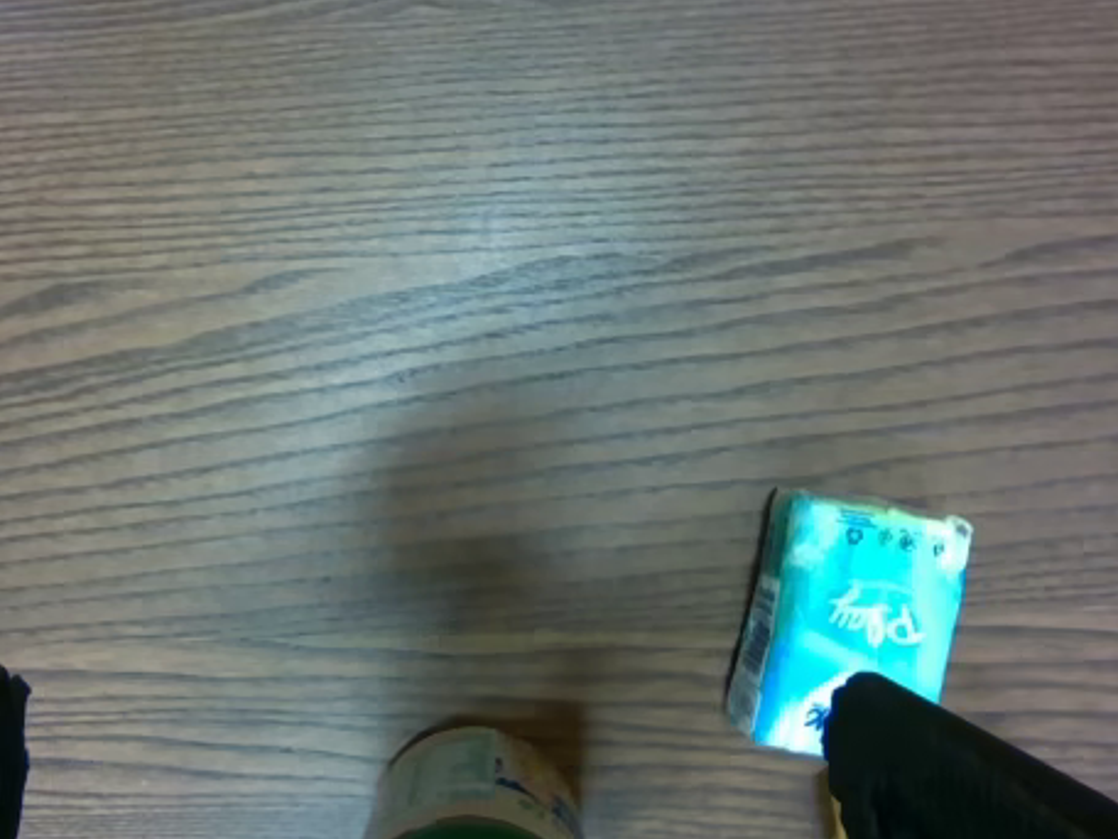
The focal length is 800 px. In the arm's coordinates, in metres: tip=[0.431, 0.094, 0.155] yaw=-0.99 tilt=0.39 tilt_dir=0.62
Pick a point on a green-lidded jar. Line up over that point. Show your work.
Green-lidded jar: pixel (474, 803)
Spot straight below the gripper: (460, 508)
Offset right in the image ≈ 0.005 m
Offset up in the image ≈ -0.065 m
Image right, in the arm's axes = (cos(yaw), sin(yaw)) = (cos(-0.99), sin(-0.99)) = (0.549, -0.836)
Image up, in the arm's axes = (-sin(yaw), cos(yaw)) = (0.836, 0.549)
Move = offset right × image right + offset up × image up = 0.005 × (0.549, -0.836) + (-0.065) × (0.836, 0.549) = (-0.052, -0.040) m
Target = tip + move = (0.431, 0.094) + (-0.052, -0.040) = (0.379, 0.054) m
Length of the move = √((-0.052)² + (-0.040)²) = 0.066 m
Lined up before moving (within 0.02 m)? 0.066 ≥ 0.02, so no
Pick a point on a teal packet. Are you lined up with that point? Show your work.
Teal packet: pixel (856, 602)
Spot straight below the gripper: (460, 508)
Offset right in the image ≈ 0.113 m
Offset up in the image ≈ -0.021 m
Image right, in the arm's axes = (cos(yaw), sin(yaw)) = (cos(-0.99), sin(-0.99)) = (0.549, -0.836)
Image up, in the arm's axes = (-sin(yaw), cos(yaw)) = (0.836, 0.549)
Move = offset right × image right + offset up × image up = 0.113 × (0.549, -0.836) + (-0.021) × (0.836, 0.549) = (0.044, -0.106) m
Target = tip + move = (0.431, 0.094) + (0.044, -0.106) = (0.475, -0.012) m
Length of the move = √(0.044² + (-0.106)²) = 0.115 m
Lined up (within 0.02 m)? 0.115 ≥ 0.02, so no
